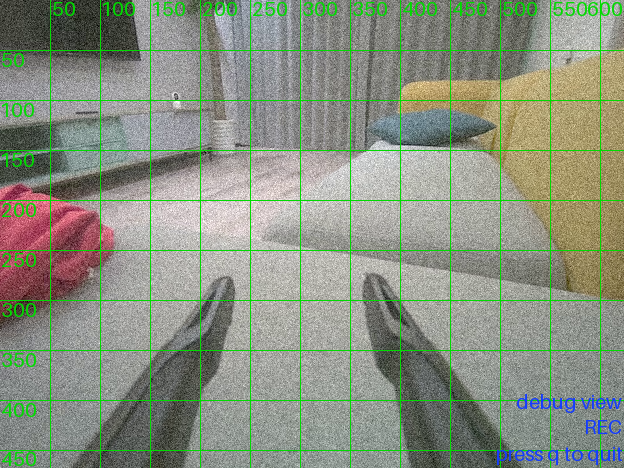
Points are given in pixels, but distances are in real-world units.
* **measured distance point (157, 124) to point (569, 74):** 2.54 m
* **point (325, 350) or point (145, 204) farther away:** point (145, 204)
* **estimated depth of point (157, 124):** 2.51 m
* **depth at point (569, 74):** 0.87 m
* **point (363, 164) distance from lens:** 1.06 m
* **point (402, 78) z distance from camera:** 3.40 m
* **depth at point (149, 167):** 2.96 m
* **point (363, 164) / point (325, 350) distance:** 0.88 m
